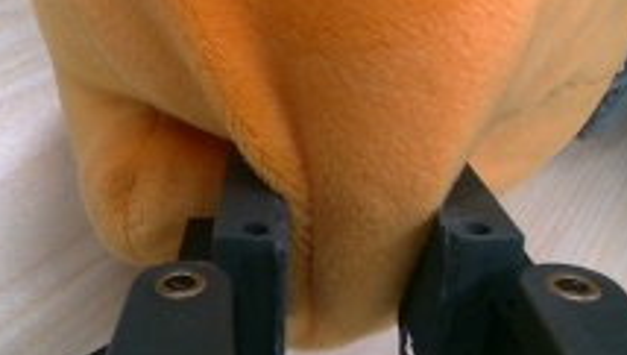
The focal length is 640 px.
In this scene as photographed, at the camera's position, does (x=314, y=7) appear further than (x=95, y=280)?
No

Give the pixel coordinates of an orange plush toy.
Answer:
[323, 24]

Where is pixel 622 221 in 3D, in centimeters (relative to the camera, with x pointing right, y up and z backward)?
(10.3, -1.5, -21.8)

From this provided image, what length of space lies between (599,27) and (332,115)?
0.159ft

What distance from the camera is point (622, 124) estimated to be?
0.252 meters

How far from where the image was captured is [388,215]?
8.5 cm

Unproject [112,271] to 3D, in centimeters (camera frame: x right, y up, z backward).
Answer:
(-4.4, -2.0, -13.8)

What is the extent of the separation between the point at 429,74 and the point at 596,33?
4.0cm

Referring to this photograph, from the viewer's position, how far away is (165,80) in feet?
0.282

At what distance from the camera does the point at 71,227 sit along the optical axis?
0.457 ft

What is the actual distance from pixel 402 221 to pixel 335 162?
0.012 metres

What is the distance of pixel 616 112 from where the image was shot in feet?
0.754

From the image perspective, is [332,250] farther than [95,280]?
No

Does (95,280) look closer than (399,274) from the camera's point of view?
No

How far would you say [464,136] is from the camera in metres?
0.082

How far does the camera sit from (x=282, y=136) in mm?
83

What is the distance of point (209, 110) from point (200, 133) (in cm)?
1.3

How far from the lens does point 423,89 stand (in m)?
0.077
